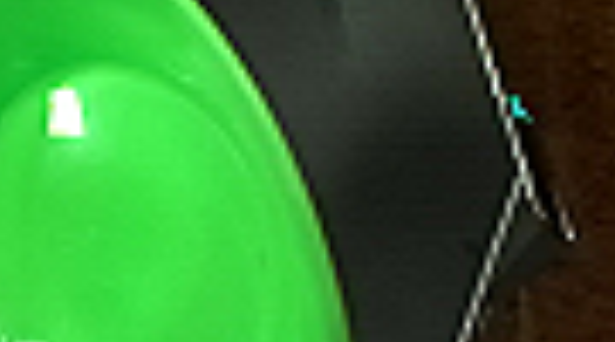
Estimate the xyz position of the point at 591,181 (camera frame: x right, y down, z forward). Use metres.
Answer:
(0.294, 0.008, 0.711)

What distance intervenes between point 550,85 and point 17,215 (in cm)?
64.3

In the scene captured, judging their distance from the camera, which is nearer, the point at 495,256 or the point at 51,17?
the point at 51,17

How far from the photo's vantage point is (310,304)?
0.121 metres

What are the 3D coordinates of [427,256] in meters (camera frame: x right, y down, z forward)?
(0.080, 0.058, 0.450)

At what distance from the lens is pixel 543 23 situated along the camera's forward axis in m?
0.702

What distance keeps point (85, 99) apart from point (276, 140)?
8.5 centimetres

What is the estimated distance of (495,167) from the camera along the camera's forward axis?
0.437 meters

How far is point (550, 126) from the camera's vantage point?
717mm

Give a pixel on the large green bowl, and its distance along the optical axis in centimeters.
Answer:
[17,174], 17.5 centimeters

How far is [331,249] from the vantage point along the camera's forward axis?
1.551 ft

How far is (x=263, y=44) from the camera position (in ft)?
1.618

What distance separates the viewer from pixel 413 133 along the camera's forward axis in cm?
45.4

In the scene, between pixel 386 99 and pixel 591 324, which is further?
pixel 591 324

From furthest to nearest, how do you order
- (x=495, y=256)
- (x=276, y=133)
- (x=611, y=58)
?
(x=611, y=58), (x=495, y=256), (x=276, y=133)

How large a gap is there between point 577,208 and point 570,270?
68 millimetres

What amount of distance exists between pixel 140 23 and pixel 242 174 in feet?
0.146

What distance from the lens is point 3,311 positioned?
0.180 m
